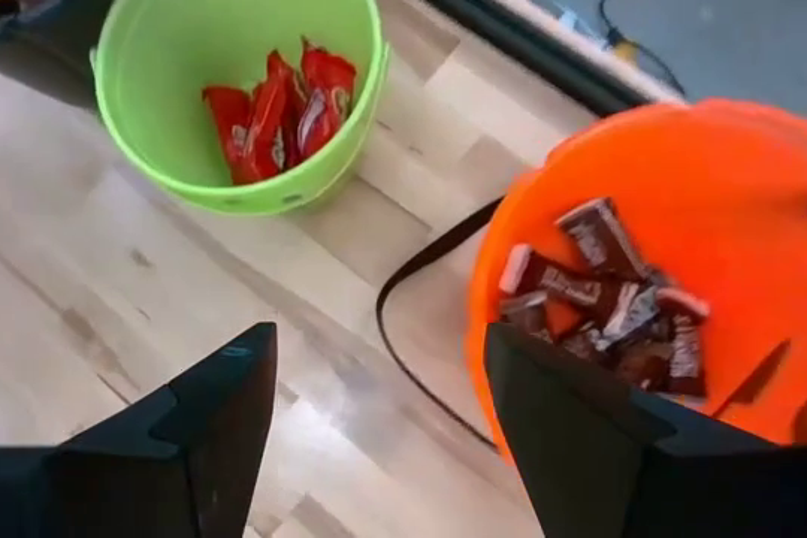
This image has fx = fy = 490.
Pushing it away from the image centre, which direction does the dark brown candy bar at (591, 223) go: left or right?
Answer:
Right.
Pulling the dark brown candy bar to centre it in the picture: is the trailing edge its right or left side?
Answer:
Right.
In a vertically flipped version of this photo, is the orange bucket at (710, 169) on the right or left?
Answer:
Right.
